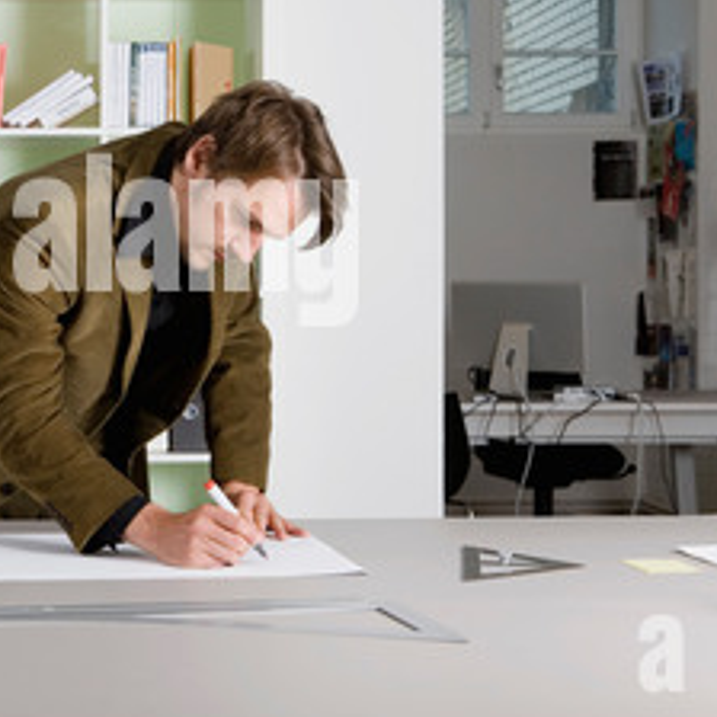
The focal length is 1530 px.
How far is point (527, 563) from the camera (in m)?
1.854
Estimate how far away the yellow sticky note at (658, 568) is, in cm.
186.2
